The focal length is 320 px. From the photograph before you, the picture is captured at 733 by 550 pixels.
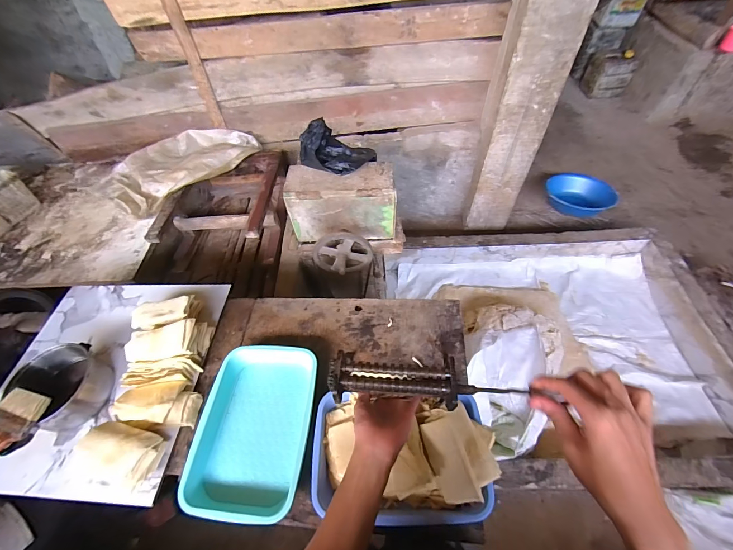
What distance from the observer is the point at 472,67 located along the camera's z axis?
151.3cm

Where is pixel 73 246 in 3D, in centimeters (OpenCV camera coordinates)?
(-122.7, -11.8, 135.3)

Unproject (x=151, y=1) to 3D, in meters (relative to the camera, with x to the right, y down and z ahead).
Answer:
(-0.825, -1.045, 1.237)

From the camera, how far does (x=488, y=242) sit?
1719 mm

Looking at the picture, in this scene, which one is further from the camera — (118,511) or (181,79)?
(181,79)

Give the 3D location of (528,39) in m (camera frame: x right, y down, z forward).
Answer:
(0.602, -0.876, 1.202)

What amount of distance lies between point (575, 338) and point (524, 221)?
0.79 m

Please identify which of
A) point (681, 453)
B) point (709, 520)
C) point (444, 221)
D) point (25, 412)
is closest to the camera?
point (25, 412)

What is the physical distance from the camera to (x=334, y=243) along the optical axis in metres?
1.10

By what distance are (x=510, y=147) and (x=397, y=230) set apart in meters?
0.83

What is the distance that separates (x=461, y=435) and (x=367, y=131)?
1.55 m

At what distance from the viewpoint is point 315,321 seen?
0.80 m

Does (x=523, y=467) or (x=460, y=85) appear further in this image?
(x=460, y=85)

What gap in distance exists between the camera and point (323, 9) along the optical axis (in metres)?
1.28

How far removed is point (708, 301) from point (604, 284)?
1.289 feet

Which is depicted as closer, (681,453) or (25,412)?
(25,412)

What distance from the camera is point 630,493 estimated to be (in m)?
0.29

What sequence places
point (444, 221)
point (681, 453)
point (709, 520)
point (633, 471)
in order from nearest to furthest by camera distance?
point (633, 471)
point (709, 520)
point (681, 453)
point (444, 221)

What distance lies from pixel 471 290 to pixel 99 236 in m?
1.73

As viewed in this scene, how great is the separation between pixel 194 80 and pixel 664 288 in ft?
7.97

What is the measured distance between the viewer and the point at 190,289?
2.699 feet

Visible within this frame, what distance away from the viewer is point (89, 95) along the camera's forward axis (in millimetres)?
1496

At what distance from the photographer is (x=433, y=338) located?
74.7 cm
